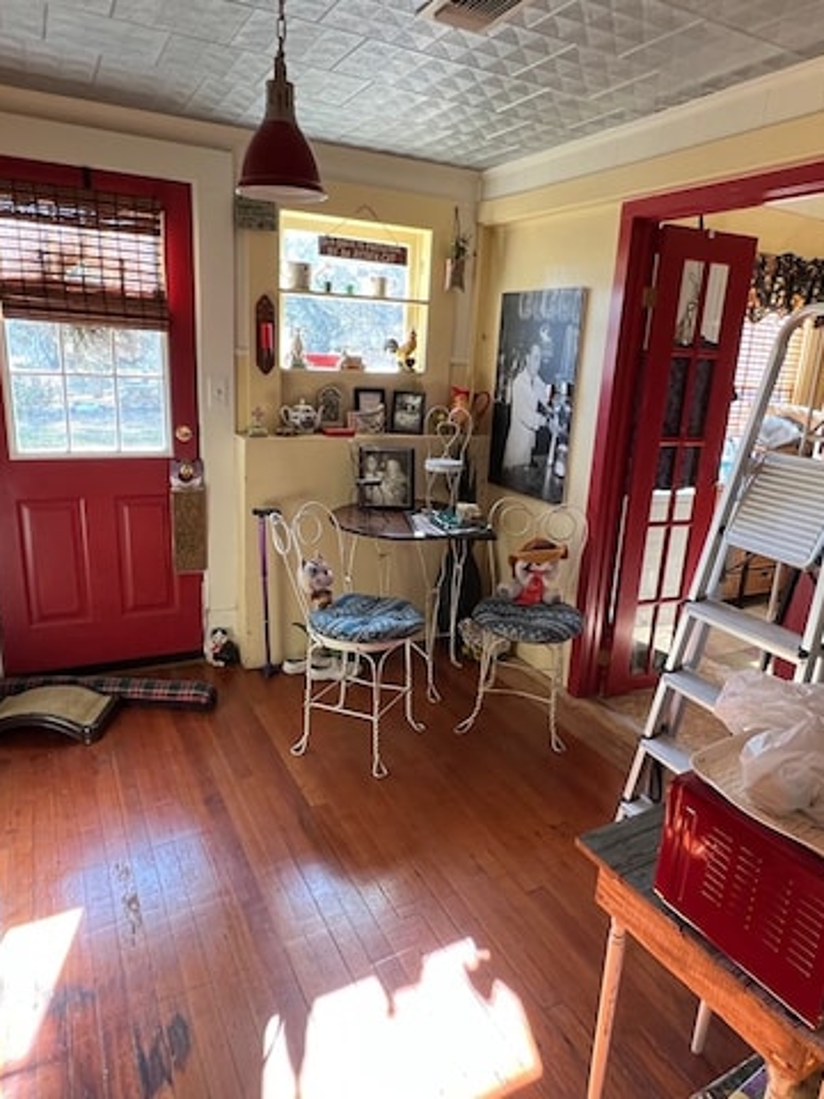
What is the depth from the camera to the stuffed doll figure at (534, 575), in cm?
300.8
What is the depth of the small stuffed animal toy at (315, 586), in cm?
283.2
